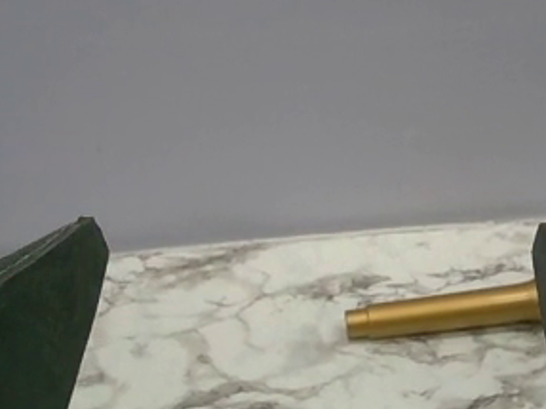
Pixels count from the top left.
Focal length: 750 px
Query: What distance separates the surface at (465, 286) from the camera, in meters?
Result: 0.747 meters
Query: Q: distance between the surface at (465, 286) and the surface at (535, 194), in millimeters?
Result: 158 millimeters
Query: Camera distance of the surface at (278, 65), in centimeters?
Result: 71.0 centimeters
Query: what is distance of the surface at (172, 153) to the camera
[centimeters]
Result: 76.1 centimeters
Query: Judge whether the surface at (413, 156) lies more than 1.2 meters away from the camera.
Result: no
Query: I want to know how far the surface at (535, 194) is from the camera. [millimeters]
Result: 822 millimeters
